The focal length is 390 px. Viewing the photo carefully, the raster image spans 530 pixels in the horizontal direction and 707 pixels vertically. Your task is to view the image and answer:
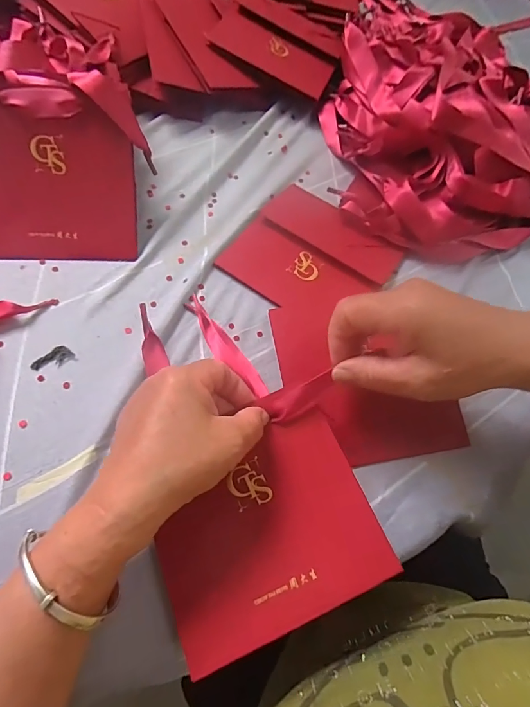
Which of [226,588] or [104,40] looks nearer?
[226,588]

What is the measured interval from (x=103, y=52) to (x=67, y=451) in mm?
398

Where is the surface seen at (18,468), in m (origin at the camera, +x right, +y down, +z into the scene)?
(-0.173, 0.081, 0.271)

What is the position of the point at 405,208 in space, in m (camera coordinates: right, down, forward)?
(0.139, -0.143, 0.383)

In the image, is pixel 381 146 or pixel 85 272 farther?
pixel 381 146

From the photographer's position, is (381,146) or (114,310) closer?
(114,310)

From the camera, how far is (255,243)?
373mm

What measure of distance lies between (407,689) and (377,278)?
29.9cm

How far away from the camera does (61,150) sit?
1.102 ft

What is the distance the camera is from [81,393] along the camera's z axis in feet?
0.98

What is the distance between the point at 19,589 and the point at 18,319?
8.32 inches

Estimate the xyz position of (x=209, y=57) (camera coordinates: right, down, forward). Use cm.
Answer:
(-6.3, -33.3, 43.8)

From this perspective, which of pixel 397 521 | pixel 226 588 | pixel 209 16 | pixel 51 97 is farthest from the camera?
pixel 209 16

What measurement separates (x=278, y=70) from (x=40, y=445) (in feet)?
1.55

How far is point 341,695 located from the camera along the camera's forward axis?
0.23 m

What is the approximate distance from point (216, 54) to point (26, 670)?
0.56 meters

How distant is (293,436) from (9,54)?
0.40 meters

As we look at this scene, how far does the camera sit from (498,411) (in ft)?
1.05

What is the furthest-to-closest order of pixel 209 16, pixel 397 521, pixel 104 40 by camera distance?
pixel 209 16
pixel 104 40
pixel 397 521

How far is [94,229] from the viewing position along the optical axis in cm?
35.2

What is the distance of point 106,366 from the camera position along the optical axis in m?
0.31

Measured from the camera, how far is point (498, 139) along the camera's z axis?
1.272 ft

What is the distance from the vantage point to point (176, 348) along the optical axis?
0.32m
